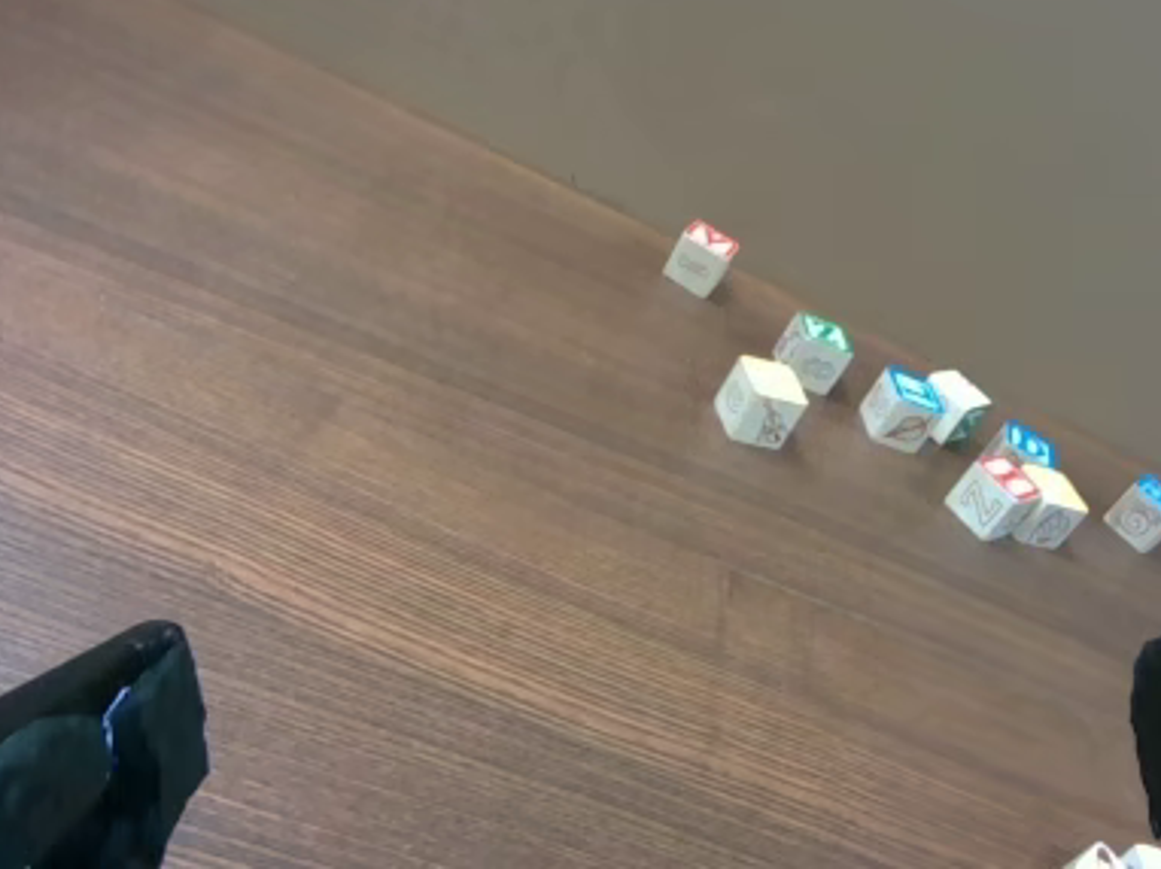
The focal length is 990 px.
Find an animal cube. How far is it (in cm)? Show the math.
Position in the image: (761, 399)
Edges: (739, 438), (783, 365)
Span in pixels = sqrt((783 - 739)^2 + (438 - 365)^2) = 85 px
Actual span ≈ 4.1 cm
Distance = focal length * actual span / span in pixels = 990 * 4.1 / 85 = 47.8 cm
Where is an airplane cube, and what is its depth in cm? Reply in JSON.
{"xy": [706, 247], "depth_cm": 56.5}
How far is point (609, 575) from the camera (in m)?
0.355
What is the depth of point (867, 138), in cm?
59.7
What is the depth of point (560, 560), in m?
0.351
